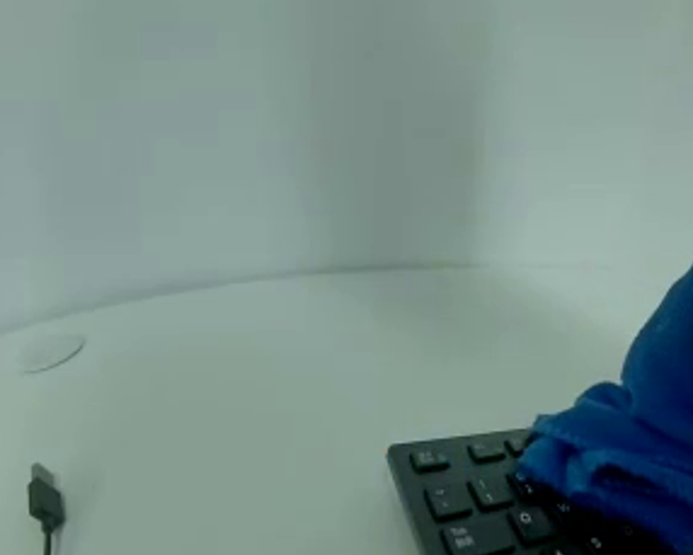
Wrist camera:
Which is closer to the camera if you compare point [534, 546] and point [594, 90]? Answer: It's point [534, 546].
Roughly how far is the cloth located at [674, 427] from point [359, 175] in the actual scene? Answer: About 39.8 centimeters.
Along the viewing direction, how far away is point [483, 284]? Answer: 46.3 centimeters, roughly.
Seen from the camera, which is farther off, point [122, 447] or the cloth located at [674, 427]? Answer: Point [122, 447], I'd say.
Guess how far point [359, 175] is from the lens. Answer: Somewhere near 43.9 centimeters.
